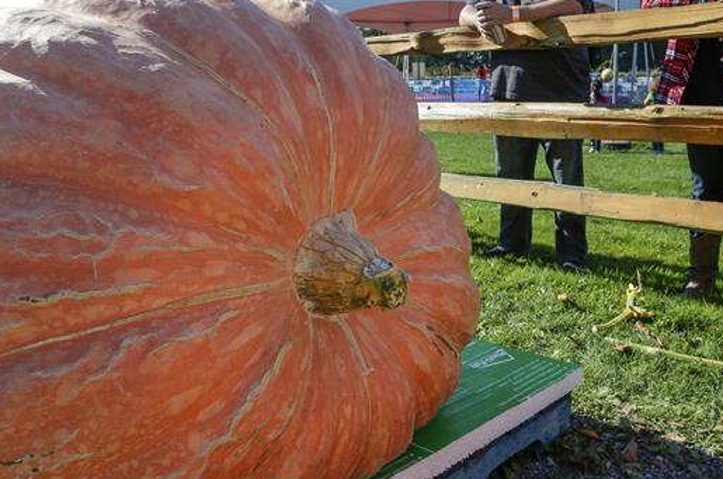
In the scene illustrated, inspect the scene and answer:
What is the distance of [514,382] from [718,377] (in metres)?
1.16

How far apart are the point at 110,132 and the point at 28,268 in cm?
29

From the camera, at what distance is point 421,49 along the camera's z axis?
5206 millimetres

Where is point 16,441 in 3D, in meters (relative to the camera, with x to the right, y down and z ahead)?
(-0.60, 0.35, 1.15)

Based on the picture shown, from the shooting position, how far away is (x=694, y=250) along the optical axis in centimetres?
405

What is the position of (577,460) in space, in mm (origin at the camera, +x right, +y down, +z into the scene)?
(728, 750, 2433)

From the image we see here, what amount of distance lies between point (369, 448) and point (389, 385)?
0.52ft

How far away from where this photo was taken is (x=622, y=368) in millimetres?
3147

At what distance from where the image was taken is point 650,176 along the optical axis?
31.5 feet

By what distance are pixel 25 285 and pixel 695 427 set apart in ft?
7.98

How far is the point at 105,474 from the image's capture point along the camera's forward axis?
1.22 metres

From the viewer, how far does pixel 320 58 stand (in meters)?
1.65

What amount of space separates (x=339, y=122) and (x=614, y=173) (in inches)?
358

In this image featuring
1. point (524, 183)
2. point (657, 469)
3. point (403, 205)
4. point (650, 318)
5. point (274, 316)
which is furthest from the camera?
point (524, 183)

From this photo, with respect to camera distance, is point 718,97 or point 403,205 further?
point 718,97

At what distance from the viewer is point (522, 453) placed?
2.48m

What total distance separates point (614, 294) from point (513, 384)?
195 centimetres

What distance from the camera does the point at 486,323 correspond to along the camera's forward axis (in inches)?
145

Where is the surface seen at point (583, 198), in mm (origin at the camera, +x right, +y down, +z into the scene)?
(1282, -240, 4161)

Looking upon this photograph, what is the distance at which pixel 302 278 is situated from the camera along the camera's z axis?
4.92ft

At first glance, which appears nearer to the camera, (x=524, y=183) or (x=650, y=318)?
(x=650, y=318)

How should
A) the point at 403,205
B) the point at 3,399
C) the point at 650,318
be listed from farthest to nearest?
the point at 650,318
the point at 403,205
the point at 3,399

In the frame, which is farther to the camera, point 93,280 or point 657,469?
point 657,469
